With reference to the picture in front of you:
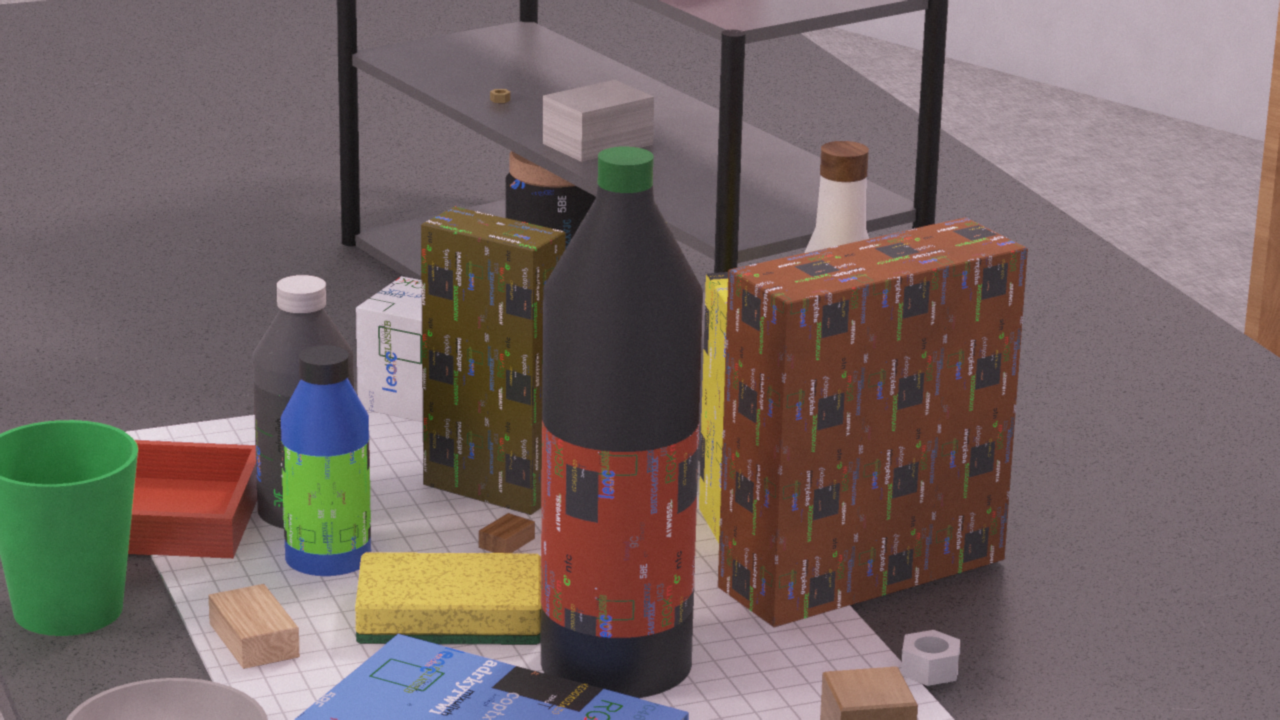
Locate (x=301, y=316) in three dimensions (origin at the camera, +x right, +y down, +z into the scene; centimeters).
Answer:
(-20.8, -2.7, 188.4)

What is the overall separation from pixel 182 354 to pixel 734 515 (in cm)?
53.0

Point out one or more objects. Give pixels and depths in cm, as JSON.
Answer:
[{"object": "cup", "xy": [66, 523], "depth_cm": 175.7}]

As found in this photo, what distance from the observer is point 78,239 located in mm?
2385

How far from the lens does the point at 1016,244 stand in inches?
71.87

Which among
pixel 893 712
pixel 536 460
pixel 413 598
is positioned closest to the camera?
pixel 893 712

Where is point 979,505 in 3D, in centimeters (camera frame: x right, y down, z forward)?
(20.8, 8.9, 187.5)

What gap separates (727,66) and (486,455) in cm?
29.2

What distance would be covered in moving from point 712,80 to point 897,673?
1.182m

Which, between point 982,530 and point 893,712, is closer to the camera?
point 893,712

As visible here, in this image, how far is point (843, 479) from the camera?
1.805 meters

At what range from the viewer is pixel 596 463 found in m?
1.678

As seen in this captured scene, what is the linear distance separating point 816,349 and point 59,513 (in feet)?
1.457

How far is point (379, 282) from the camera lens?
231.5 cm

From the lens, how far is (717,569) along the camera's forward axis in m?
1.885

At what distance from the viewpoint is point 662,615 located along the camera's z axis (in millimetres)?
1722

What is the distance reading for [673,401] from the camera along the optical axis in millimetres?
1673
